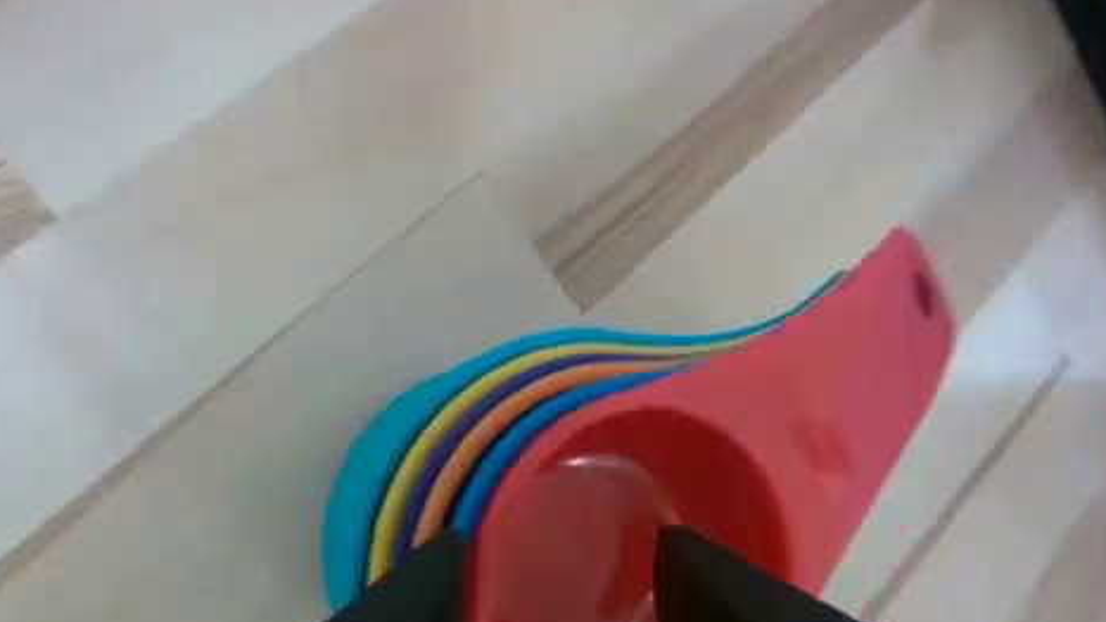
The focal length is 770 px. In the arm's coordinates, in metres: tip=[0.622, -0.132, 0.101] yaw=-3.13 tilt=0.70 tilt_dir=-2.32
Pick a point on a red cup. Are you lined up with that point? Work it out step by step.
Red cup: at (748, 447)
Spot straight below the gripper: (492, 558)
Gap right in the picture ≈ 0.036 m
Gap up in the picture ≈ 0.018 m
Picture right, in the arm's axes = (cos(yaw), sin(yaw)) = (cos(-3.13), sin(-3.13)) = (-1.000, -0.012)
Picture up, in the arm's axes = (-sin(yaw), cos(yaw)) = (0.012, -1.000)
Move = gap right × picture right + gap up × picture up = 0.036 × (-1.000, -0.012) + 0.018 × (0.012, -1.000) = (-0.036, -0.018) m
Target = tip + move = (0.622, -0.132) + (-0.036, -0.018) = (0.586, -0.150) m
Distance to move = √((-0.036)² + (-0.018)²) = 0.040 m
Lined up (within 0.02 m)? 0.040 ≥ 0.02, so no
